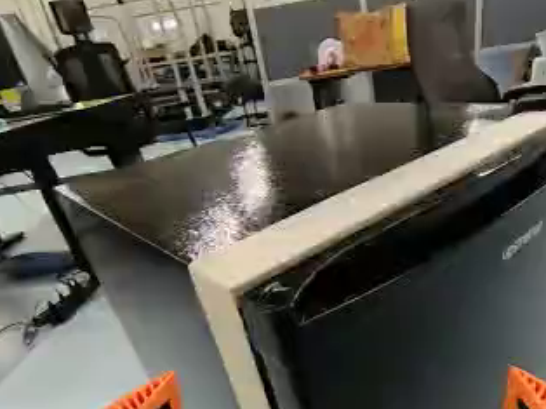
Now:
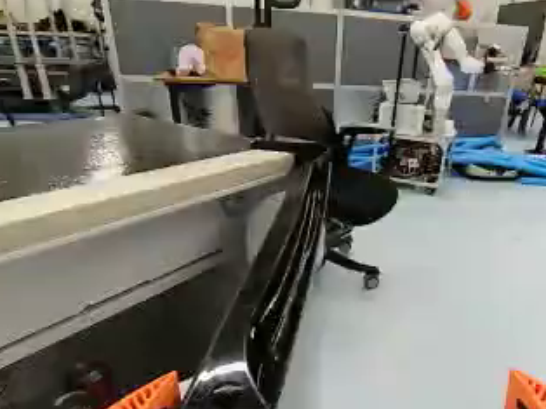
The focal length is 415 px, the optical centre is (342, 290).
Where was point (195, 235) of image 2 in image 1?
hidden
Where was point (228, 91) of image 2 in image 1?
[365, 78]
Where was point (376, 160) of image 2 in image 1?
hidden
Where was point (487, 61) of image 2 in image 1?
out of view
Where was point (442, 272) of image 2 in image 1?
out of view
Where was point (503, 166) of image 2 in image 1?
out of view
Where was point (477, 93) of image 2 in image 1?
out of view
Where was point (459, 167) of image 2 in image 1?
out of view
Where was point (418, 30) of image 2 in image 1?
out of view
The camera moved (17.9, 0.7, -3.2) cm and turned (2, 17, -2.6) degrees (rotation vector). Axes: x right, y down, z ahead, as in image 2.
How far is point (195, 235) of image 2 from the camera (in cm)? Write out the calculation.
Same point in image 1: hidden, so can't triangulate
Estimated depth ≈ 55.3 cm
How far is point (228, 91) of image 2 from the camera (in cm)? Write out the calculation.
Same point in image 1: (365, 78)
Lens distortion: small
With the camera's turn undone = (365, 78) rotated by (-2, -17, 2.6) degrees = (250, 90)
Disparity in x = 250 − 228 = 22 px
Pixels from centre = 250 − 342 = -92 px
Depth = (focal length × move right − pixels from centre × move ahead) / disparity = (415 × 17.9 − (-92) × (-3.2)) / 22 = (7428.5 − 294.4) / 22 = 7134.1 / 22 = 324.3 cm
